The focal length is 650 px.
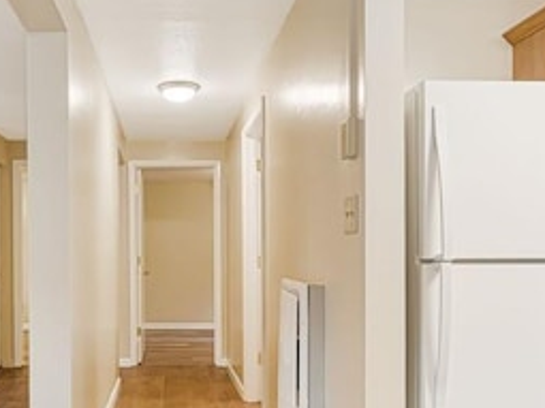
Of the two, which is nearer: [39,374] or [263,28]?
[39,374]

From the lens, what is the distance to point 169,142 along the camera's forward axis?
695cm

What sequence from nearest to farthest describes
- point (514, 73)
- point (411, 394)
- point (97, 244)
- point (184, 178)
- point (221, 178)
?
point (411, 394) < point (514, 73) < point (97, 244) < point (221, 178) < point (184, 178)

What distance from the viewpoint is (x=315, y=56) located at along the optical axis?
9.34 feet

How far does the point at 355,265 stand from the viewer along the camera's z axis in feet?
7.32

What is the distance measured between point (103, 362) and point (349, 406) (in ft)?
7.94

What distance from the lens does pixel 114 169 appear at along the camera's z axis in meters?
5.12

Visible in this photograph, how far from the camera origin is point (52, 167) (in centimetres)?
283

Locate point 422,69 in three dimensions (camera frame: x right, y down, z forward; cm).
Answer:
(64, -59, 313)

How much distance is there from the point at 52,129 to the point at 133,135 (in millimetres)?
3838

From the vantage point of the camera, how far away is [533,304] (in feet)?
7.13

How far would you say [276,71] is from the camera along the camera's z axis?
3.76m

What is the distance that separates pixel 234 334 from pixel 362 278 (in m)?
4.21

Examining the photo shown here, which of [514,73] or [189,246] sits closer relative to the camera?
[514,73]

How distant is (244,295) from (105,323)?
145 cm

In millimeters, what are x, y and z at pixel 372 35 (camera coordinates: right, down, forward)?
(295, -516, 2162)

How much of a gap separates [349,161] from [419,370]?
2.41ft

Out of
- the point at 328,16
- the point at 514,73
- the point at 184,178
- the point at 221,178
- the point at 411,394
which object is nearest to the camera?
the point at 411,394

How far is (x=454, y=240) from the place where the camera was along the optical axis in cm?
214

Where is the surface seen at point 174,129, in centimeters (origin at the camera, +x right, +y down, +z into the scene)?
(-99, -72, 640)

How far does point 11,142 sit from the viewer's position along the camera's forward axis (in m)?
6.76

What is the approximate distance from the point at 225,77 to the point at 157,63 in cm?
59

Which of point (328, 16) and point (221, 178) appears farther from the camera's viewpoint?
point (221, 178)
